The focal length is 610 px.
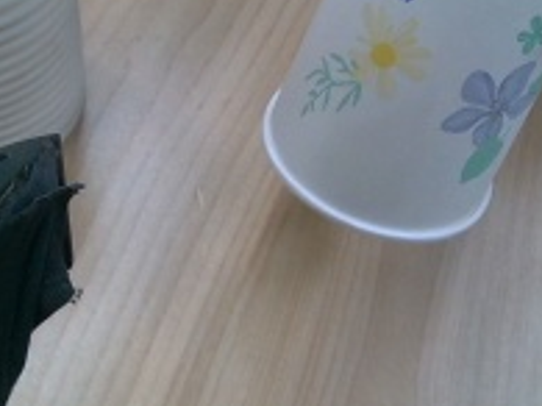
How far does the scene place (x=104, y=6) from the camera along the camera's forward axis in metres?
0.25

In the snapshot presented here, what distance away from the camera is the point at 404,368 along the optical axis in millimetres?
206

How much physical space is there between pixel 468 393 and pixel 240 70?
147 millimetres

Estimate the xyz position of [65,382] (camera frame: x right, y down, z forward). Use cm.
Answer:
(-6.1, 5.3, 18.2)

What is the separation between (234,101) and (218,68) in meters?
0.02

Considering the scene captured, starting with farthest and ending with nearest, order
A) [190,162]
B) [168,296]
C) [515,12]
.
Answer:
[190,162] → [168,296] → [515,12]

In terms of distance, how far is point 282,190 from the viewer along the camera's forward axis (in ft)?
0.74

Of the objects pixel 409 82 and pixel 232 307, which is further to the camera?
pixel 232 307

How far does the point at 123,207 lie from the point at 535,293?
15.4 centimetres

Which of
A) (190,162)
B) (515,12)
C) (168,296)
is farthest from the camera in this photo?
(190,162)

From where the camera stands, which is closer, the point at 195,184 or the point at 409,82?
the point at 409,82

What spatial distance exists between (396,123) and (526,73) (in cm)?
3.1

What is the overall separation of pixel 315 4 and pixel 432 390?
171 millimetres

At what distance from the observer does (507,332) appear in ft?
0.72

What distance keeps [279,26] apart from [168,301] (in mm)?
132

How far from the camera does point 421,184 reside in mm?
151

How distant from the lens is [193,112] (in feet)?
0.76

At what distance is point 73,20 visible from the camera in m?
0.18

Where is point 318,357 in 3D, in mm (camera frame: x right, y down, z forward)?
(15, 50, 202)

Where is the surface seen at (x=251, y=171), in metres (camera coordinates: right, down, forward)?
(-0.008, -0.012, 0.227)

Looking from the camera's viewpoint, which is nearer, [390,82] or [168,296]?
[390,82]

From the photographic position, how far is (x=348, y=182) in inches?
6.14

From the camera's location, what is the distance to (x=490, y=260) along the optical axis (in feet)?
0.76
